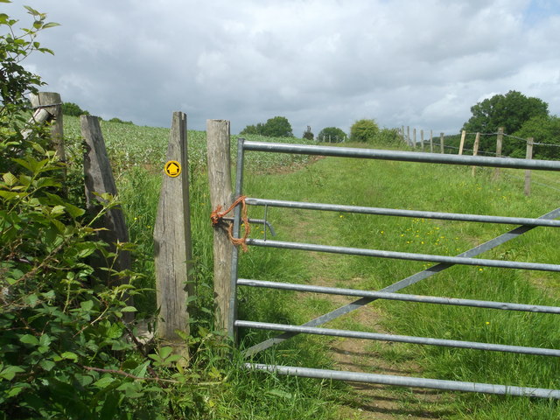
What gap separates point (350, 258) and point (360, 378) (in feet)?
10.2

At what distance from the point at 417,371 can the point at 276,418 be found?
1.30 m

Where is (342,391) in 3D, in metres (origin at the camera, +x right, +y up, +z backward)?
(0.44, -1.27, -2.81)

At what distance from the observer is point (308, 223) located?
24.6 feet

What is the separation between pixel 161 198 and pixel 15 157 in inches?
31.1

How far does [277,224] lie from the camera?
700 cm

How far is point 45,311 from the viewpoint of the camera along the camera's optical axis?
1.40 meters

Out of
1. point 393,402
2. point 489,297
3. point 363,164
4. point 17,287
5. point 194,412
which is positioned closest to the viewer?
point 17,287

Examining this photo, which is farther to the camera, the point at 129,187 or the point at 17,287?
the point at 129,187

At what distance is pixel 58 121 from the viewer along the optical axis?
8.39ft

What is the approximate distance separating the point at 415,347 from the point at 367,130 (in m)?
61.5

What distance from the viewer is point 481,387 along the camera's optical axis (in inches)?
97.6

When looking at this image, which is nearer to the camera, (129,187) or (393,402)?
(393,402)

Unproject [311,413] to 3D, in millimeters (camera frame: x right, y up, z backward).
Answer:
(191, -1218, -2412)

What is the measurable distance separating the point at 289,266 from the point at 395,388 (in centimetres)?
208

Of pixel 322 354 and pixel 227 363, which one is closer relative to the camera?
pixel 227 363

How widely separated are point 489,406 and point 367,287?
6.92 ft

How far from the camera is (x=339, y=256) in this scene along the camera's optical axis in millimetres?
5660

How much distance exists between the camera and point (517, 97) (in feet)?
224

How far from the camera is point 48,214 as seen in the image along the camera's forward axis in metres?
1.46

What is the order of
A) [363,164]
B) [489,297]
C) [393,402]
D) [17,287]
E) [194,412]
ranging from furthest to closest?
[363,164]
[489,297]
[393,402]
[194,412]
[17,287]

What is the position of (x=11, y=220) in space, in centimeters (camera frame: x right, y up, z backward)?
(-90, -4, -135)

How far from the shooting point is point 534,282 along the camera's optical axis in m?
4.84
